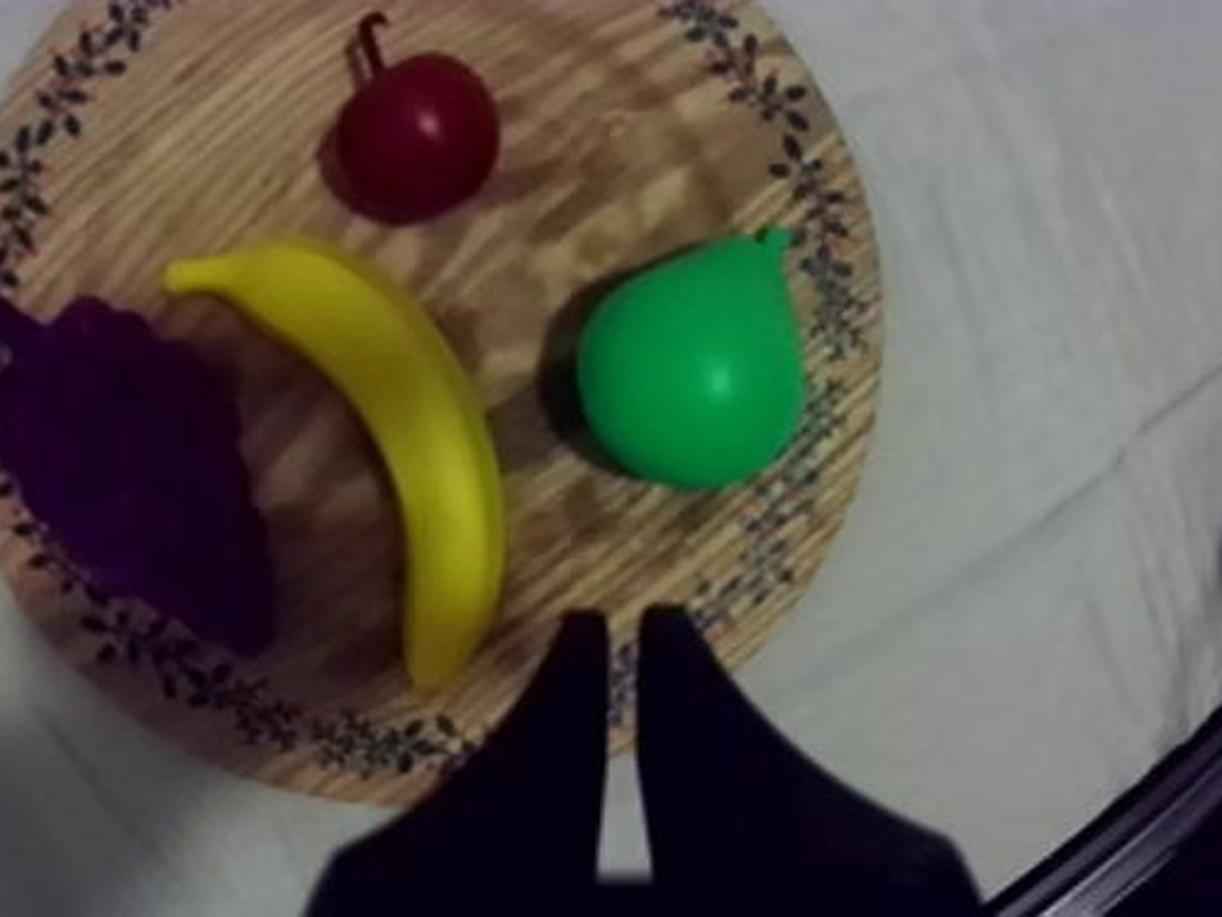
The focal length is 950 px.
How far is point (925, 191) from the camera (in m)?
0.342
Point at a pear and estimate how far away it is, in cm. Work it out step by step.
Location: (689, 367)
Edge pixels: (674, 257), (708, 486)
Size in the image = sqrt((708 - 674)^2 + (486 - 257)^2) = 232 px
Real size: about 6.8 cm
Depth = focal length * real size / size in the image = 950 * 6.8 / 232 = 27.8 cm
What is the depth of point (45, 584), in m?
0.268
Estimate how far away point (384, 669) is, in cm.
30.1
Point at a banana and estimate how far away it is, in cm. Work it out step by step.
Location: (406, 420)
Edge pixels: (262, 244), (494, 617)
Size in the image = sqrt((494 - 262)^2 + (617 - 244)^2) = 439 px
Real size: about 13.3 cm
Depth = focal length * real size / size in the image = 950 * 13.3 / 439 = 28.8 cm
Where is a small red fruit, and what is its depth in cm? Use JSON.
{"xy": [415, 137], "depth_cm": 25.2}
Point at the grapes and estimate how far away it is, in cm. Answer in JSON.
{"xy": [120, 464], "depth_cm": 23.2}
